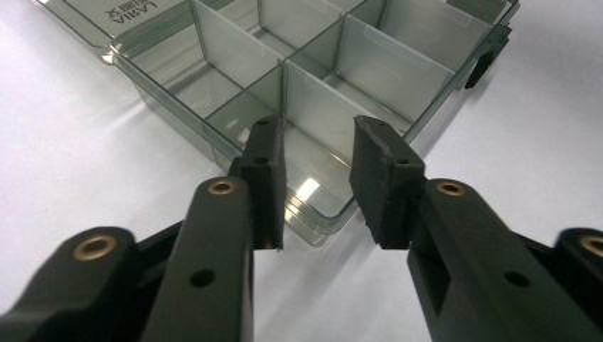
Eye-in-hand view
* **pixel (x=198, y=106) distance from viewpoint:** 0.175 metres.
* **nearer item, pixel (x=471, y=99) vs pixel (x=192, y=302):** Pixel (x=192, y=302).
* **pixel (x=223, y=69) distance to camera:** 0.184 metres.
